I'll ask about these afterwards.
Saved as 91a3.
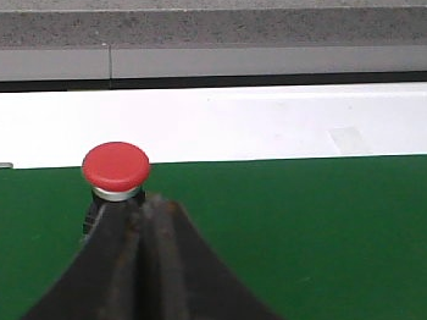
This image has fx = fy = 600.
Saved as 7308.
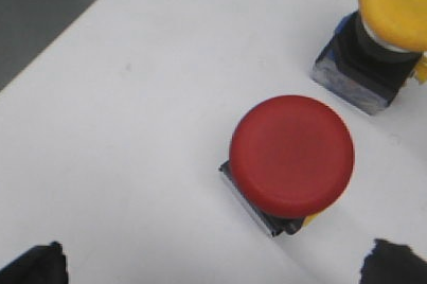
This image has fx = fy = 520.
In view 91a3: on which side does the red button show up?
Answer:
Left
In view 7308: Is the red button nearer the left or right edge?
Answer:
Right
